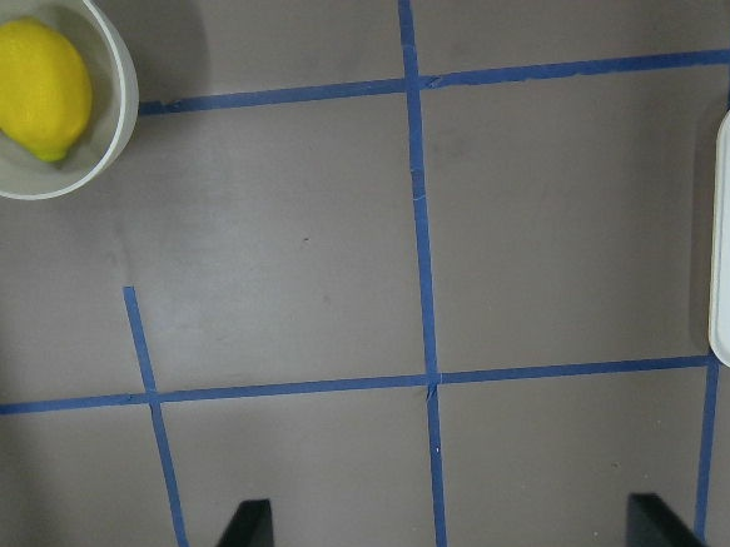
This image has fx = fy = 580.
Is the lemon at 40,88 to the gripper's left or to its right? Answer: The lemon at 40,88? left.
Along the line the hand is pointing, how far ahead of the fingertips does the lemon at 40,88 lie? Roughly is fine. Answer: Still 10 inches.
